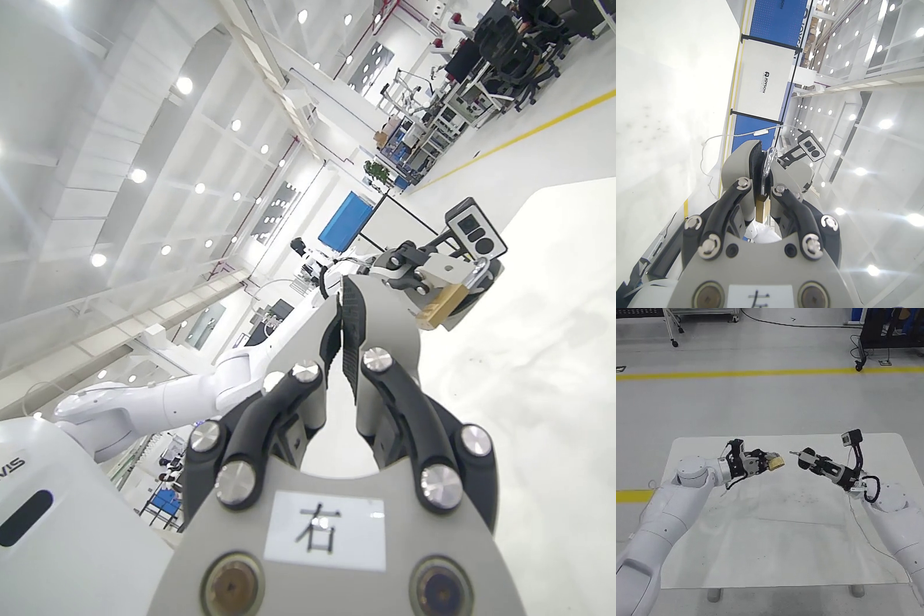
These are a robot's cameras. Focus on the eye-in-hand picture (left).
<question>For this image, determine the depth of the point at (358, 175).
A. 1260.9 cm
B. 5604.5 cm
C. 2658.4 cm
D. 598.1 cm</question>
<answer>D.</answer>
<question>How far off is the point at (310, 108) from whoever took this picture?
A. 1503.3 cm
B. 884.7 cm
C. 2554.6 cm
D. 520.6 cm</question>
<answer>D.</answer>
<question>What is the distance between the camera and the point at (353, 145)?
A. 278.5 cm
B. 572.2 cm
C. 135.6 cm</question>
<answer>B.</answer>
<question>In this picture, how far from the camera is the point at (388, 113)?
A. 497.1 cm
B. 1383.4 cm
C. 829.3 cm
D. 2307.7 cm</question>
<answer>A.</answer>
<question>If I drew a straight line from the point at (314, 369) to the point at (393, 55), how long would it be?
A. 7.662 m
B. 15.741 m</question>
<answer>A.</answer>
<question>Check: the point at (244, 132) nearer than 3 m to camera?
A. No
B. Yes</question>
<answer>A.</answer>
